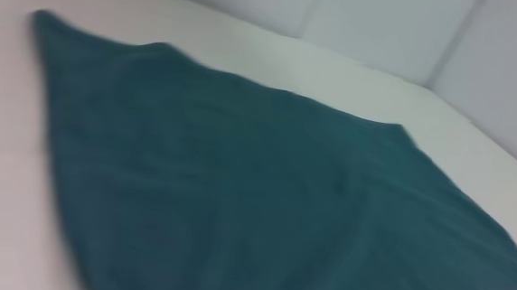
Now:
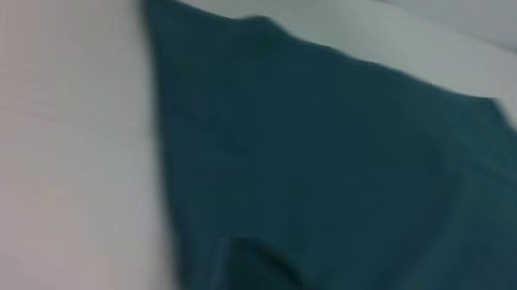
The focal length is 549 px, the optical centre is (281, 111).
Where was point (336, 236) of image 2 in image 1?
[241, 249]
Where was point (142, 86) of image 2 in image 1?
[30, 105]
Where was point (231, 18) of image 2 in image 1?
[135, 45]
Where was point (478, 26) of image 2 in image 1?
[382, 61]
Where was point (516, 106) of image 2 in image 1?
[419, 131]
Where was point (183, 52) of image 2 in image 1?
[80, 74]
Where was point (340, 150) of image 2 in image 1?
[247, 168]
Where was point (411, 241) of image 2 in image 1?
[318, 253]
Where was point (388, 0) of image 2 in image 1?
[296, 36]
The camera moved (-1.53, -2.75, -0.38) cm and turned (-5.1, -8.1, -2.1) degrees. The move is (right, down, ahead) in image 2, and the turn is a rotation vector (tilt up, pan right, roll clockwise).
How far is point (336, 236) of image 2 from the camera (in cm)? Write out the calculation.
In image 1: (241, 249)
Lens distortion: small
Corrected for the turn = (241, 249) rotated by (5.1, 8.1, 2.1) degrees = (315, 198)
Shift in y = 198 - 236 = -38 px
Pixels from centre = 198 - 111 = 87 px
Depth = (focal length * move down - pixels from centre * move ahead) / shift = (549 * (-2.75) - 87 * (-0.38)) / (-38) = (-1509.75 - (-33.06)) / (-38) = -1476.69 / (-38) = 38.9 cm
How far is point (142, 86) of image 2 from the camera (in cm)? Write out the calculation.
In image 1: (30, 105)
Lens distortion: small
Corrected for the turn = (30, 105) rotated by (5.1, 8.1, 2.1) degrees = (119, 50)
Shift in y = 50 - 86 = -36 px
Pixels from centre = 50 - 111 = -61 px
Depth = (focal length * move down - pixels from centre * move ahead) / shift = (549 * (-2.75) - (-61) * (-0.38)) / (-36) = (-1509.75 - 23.18) / (-36) = -1532.93 / (-36) = 42.6 cm
